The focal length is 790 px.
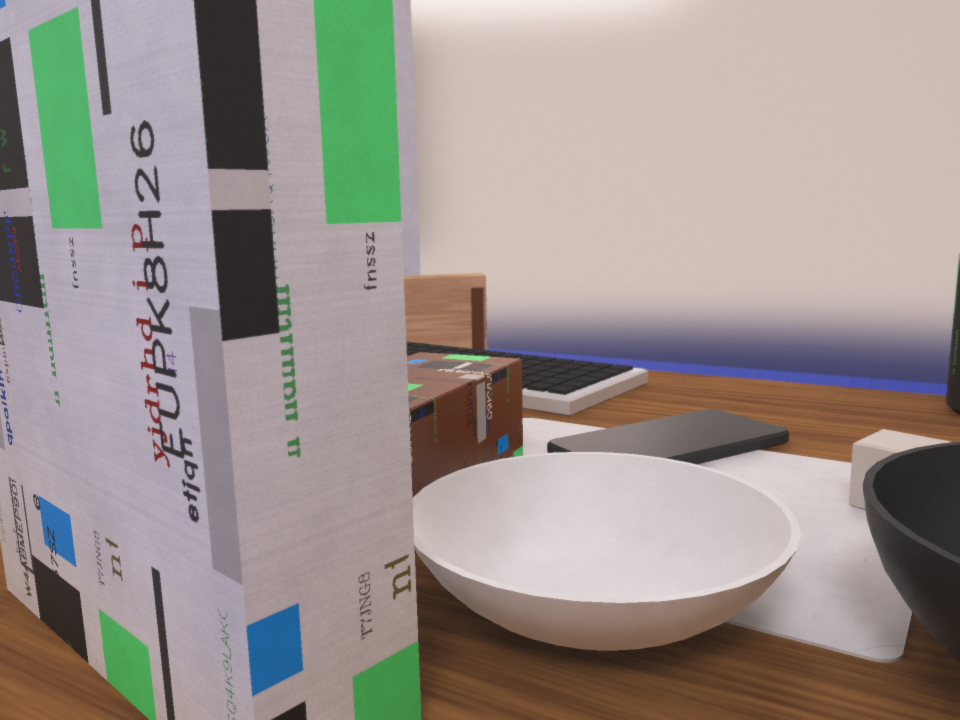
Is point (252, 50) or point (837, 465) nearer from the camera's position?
point (252, 50)

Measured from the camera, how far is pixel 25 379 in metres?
0.27

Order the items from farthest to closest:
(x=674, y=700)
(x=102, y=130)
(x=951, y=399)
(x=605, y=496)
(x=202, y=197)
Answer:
(x=951, y=399) → (x=605, y=496) → (x=674, y=700) → (x=102, y=130) → (x=202, y=197)

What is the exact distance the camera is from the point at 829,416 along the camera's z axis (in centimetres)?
56.4

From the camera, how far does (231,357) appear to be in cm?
17.6

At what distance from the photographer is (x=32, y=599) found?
304 mm

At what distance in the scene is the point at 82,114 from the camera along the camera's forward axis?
20.6 cm

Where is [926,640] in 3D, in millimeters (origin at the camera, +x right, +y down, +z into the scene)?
(155, 98, 274)

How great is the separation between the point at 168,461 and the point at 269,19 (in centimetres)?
11.0

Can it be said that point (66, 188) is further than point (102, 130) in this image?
Yes

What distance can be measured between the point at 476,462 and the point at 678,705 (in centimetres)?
18.9

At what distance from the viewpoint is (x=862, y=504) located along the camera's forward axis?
15.25 inches

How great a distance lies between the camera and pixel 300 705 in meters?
0.20

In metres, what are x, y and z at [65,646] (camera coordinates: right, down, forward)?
(-0.149, 0.103, 0.283)

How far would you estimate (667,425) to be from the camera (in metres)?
0.52

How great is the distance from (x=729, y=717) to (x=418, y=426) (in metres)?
0.17

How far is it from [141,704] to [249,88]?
18.7 cm
